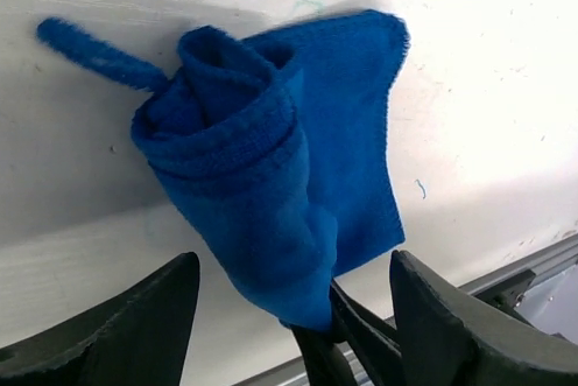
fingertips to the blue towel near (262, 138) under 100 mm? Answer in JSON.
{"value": true}
